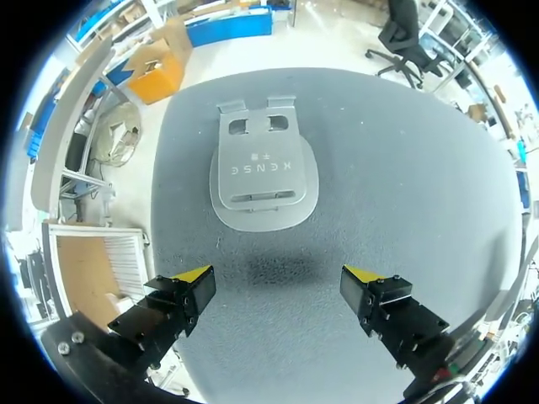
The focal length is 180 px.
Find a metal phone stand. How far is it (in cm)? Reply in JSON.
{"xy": [263, 173], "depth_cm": 11.6}
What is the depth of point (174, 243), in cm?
13.3
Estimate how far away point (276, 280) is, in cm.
13.0
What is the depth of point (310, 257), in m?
0.133
